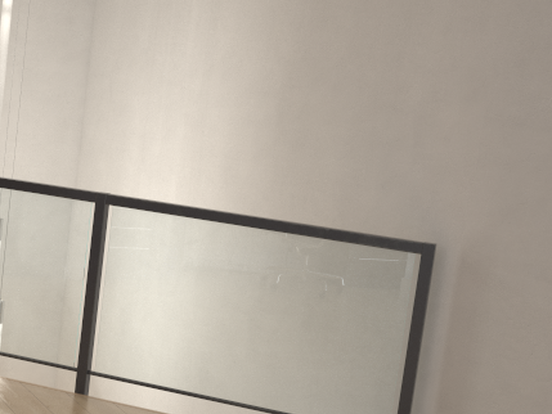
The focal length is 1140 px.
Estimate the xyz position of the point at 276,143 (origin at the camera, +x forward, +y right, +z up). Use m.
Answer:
(6.42, 0.00, 0.35)

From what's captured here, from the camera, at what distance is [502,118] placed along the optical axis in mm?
4876

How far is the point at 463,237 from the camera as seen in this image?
198 inches

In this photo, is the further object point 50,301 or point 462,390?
point 50,301

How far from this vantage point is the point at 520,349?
4695mm

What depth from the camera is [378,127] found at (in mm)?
5607

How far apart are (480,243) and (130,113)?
12.7 ft

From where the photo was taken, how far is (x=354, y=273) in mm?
5179

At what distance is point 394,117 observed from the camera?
217 inches

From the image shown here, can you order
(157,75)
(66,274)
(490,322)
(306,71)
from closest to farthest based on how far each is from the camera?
(490,322), (66,274), (306,71), (157,75)

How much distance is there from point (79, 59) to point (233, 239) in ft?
13.4

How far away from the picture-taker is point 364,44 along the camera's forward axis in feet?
18.9

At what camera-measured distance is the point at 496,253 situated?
485cm

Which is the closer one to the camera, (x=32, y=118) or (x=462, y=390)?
(x=462, y=390)

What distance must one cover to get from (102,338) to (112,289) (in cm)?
25

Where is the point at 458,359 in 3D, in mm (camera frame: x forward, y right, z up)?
(5007, 778, -656)

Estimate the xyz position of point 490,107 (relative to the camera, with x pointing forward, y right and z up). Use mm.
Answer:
(4942, 893, 417)

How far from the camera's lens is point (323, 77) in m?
6.05

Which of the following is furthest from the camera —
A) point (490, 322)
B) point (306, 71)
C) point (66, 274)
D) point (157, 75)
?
point (157, 75)

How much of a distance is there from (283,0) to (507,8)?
6.00ft

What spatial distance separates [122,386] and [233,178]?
6.79 ft

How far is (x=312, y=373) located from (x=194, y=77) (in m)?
2.71

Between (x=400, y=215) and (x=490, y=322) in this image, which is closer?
(x=490, y=322)
